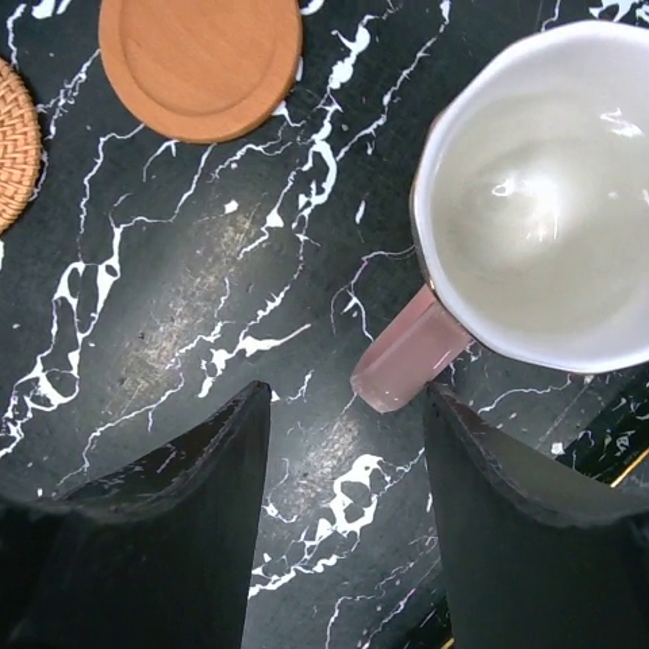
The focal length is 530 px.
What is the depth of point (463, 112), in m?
0.126
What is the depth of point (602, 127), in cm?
14.2
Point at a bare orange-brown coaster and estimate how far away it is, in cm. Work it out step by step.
Pixel: (203, 70)
Edge pixels: (106, 71), (295, 71)
Size in the image = 295 - 106 = 189 px
Real size: about 8.5 cm
Depth = focal length * real size / size in the image = 530 * 8.5 / 189 = 23.8 cm
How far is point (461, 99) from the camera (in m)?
0.123
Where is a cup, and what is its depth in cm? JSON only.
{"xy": [609, 260], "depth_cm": 15.0}
